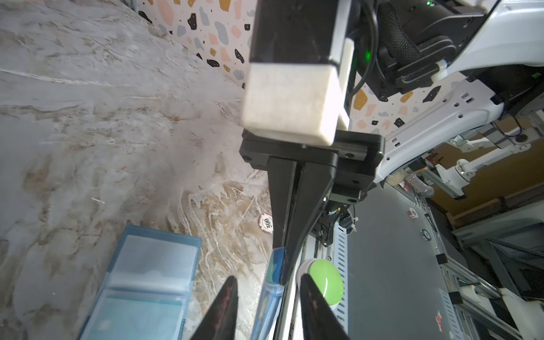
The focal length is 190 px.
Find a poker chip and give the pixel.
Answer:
(266, 224)

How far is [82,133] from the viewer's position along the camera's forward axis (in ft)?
1.023

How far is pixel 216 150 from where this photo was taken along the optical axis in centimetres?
42.7

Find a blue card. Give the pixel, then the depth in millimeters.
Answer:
(277, 261), 129 millimeters

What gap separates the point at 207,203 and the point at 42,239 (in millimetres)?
202

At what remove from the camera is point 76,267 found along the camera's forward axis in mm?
230

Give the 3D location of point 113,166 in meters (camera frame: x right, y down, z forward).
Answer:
(-0.249, -0.019, 0.309)

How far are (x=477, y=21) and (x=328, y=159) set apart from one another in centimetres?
18.8

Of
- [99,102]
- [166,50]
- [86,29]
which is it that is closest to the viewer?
[99,102]

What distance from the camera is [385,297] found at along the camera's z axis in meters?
0.434

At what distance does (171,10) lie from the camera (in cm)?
60.2

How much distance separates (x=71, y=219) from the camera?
250mm

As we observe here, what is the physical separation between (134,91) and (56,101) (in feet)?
0.401

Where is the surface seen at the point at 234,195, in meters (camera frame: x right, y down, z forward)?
(-0.069, 0.031, 0.386)

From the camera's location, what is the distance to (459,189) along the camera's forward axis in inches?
40.98

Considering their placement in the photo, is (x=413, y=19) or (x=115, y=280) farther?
(x=115, y=280)

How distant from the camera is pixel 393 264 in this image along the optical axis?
0.508 metres

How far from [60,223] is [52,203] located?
0.097 feet
